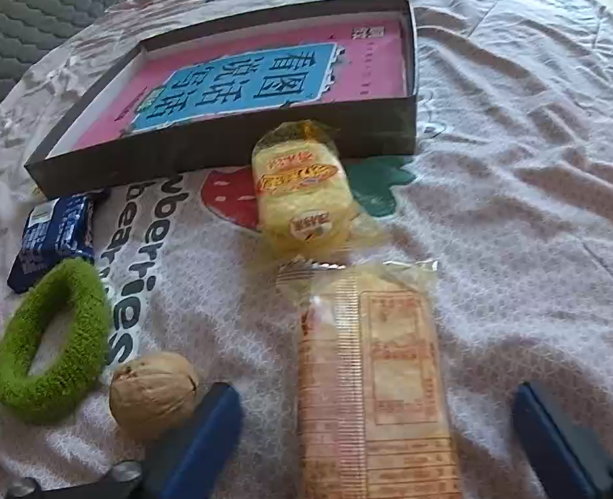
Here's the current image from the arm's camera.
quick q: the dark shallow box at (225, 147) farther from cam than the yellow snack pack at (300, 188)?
yep

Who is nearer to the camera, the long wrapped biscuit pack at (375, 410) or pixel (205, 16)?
Looks like the long wrapped biscuit pack at (375, 410).

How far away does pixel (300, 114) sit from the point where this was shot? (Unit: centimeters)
21.2 cm, roughly.

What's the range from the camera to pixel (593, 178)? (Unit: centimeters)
Somewhere near 16.5 cm.

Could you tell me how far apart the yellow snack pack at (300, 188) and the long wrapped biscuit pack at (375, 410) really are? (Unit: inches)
Just about 4.0 in.

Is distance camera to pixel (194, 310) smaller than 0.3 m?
yep

